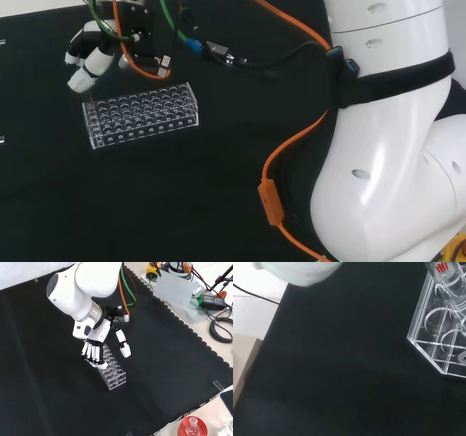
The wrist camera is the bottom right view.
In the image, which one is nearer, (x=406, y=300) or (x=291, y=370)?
(x=406, y=300)

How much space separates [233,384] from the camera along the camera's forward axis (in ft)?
1.346

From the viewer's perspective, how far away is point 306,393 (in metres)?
0.339

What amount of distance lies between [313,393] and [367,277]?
0.137m

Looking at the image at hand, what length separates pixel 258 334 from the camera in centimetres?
165.0

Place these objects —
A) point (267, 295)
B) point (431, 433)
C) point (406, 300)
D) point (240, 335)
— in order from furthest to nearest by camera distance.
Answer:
1. point (267, 295)
2. point (240, 335)
3. point (406, 300)
4. point (431, 433)

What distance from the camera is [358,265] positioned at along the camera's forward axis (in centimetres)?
36.9

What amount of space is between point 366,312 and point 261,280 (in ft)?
5.067

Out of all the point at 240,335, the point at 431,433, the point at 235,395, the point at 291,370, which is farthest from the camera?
the point at 240,335

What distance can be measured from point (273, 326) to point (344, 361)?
0.122 meters

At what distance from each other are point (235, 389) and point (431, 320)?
0.894ft

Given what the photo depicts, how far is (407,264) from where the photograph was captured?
0.332 m

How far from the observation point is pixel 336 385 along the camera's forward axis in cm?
32.4

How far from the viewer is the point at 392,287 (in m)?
0.332

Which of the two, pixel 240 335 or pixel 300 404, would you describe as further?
pixel 240 335

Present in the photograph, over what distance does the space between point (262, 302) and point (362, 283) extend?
145.6cm

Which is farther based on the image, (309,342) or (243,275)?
(243,275)

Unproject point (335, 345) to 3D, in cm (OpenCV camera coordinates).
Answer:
(-1.5, -0.3, 34.3)

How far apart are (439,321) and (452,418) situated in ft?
0.254

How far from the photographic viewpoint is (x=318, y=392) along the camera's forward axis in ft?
1.090

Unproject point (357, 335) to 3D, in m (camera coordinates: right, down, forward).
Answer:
(0.008, -0.014, 0.333)

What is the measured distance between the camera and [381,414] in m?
0.287

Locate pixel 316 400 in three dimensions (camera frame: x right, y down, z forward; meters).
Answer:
(-0.033, 0.052, 0.330)
